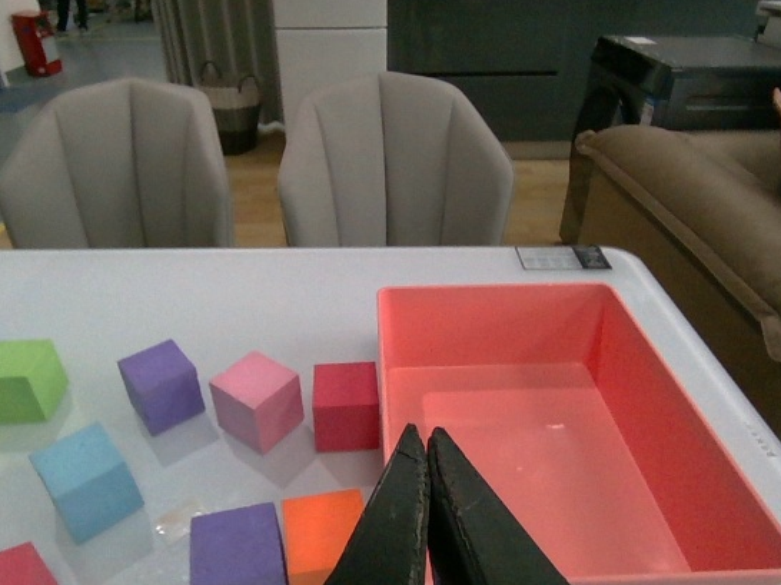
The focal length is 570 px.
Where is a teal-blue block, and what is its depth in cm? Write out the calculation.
Pixel: (86, 481)
Edge pixels: (65, 436), (111, 525)
Span in the image = √((111 - 65)² + (525 - 436)²) = 100 px
Real span ≈ 8.4 cm
Distance from the camera = focal length · real span / span in the image = 570 · 8.4 / 100 = 47.9 cm
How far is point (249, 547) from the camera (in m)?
0.389
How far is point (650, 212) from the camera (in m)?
1.360
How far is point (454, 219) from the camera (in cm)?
114.9
